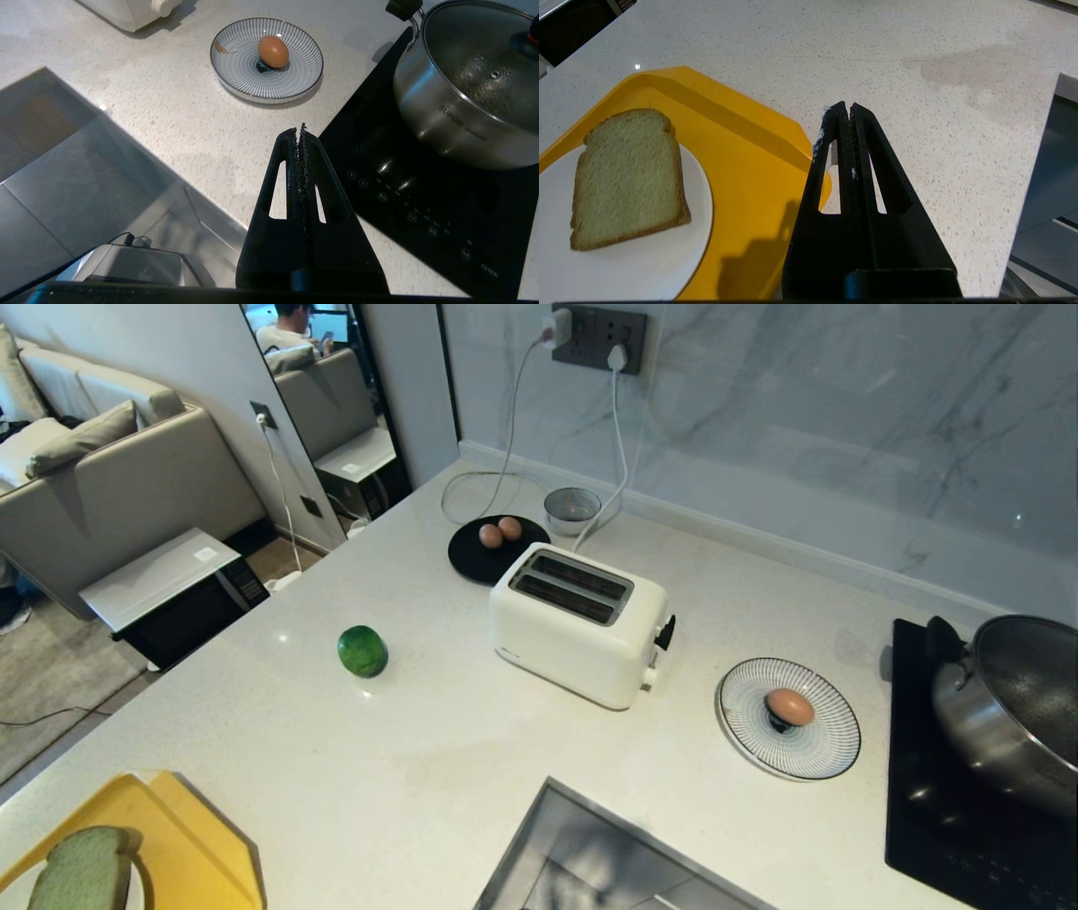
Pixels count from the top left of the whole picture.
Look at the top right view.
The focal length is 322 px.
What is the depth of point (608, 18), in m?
1.544
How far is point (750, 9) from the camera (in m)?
0.496
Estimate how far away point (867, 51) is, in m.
0.451
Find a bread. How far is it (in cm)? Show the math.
Position in the image: (625, 177)
Edges: (573, 185), (681, 168)
Span in pixels = √((681 - 573)² + (185 - 168)²) = 109 px
True span ≈ 11.0 cm
Depth = focal length × true span / span in pixels = 322 × 11.0 / 109 = 32.5 cm
